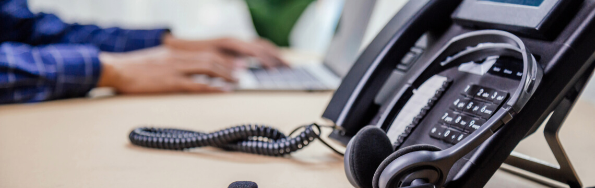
Q: Give an estimate of the distance between the phone keypad at (467, 113) and the coiled phone cord at (230, 139). In cm, please. Just the number.
A: 22.9
Q: How far off is the laptop keyboard at (287, 79) from whoever took this picture? In cm, please. Just the number.
A: 88.2
Q: Let me know the depth of the coiled phone cord at (230, 139). In cm, please. Just the number.
A: 50.8
Q: Depth estimate for the point at (41, 69), please. In cm, please. Just the number.
A: 72.9
